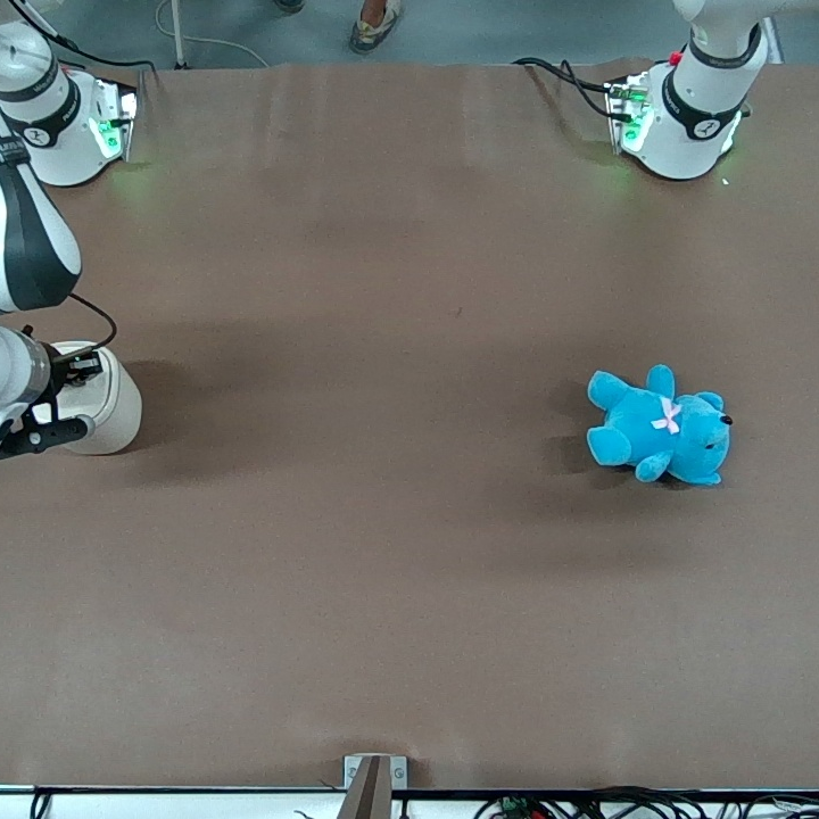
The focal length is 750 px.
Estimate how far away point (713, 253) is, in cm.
121.8
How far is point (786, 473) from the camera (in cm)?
109.3
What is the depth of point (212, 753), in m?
0.976
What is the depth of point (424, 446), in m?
1.121
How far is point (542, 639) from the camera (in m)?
1.016
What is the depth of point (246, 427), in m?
1.136
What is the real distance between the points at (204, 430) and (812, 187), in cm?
108.6
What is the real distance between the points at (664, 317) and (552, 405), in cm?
24.1
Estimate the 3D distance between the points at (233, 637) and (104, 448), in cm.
33.1
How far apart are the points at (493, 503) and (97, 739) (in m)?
0.621
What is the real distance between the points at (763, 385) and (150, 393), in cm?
93.9
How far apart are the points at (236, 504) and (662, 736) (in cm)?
65.1
